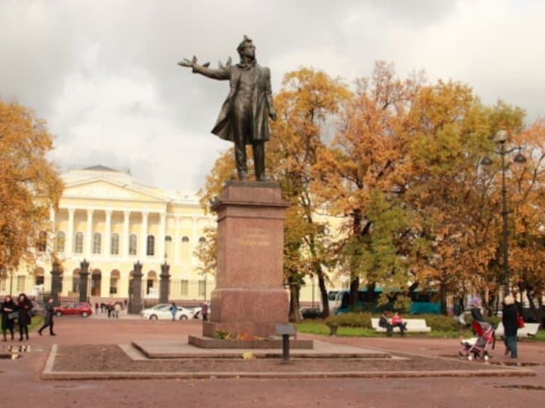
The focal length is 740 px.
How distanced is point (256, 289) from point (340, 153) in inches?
1035

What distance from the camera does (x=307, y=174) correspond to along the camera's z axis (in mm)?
42390

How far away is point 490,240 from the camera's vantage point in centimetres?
3628

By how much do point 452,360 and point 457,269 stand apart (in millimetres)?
20376

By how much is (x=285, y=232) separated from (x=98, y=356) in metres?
24.6

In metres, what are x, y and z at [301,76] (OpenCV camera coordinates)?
(1.66, -7.31, 42.56)

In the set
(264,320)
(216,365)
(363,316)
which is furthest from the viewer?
(363,316)

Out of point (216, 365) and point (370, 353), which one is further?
point (370, 353)

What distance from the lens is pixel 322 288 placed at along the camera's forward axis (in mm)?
44751

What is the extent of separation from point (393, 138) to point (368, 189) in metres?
3.38

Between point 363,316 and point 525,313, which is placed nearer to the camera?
point 363,316

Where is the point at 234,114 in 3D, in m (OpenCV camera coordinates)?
(-0.88, -2.10, 17.26)

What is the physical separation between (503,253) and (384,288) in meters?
8.06

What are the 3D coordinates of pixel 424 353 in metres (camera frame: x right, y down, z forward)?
(3.84, 3.81, 18.97)

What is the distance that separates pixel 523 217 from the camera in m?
36.6

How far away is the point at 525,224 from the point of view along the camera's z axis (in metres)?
36.9

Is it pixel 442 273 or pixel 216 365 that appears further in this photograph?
pixel 442 273

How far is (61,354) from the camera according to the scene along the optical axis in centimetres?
1622

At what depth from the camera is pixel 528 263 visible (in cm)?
3579

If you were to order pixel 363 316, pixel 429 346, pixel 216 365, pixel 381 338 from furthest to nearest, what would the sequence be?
pixel 363 316 → pixel 381 338 → pixel 429 346 → pixel 216 365

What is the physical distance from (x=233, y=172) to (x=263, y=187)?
2496cm

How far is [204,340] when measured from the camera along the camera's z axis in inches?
598

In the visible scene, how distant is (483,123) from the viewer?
40.0m
